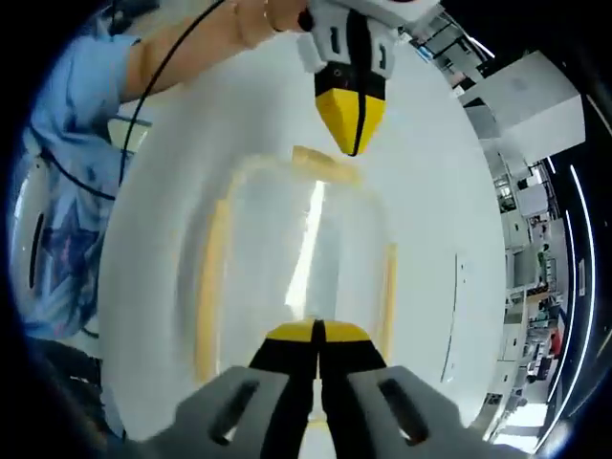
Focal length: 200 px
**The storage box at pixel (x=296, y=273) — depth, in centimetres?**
Somewhere near 20.8cm.

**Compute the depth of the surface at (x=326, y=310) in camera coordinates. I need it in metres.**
I'd estimate 0.213m.

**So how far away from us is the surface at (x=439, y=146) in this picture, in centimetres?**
Maybe 44.4cm.

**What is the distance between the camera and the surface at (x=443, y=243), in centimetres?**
About 34.4cm.

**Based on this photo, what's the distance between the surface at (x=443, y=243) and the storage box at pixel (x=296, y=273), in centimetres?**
They're about 30.3cm apart.

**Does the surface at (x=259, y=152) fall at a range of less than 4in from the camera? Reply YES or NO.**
NO

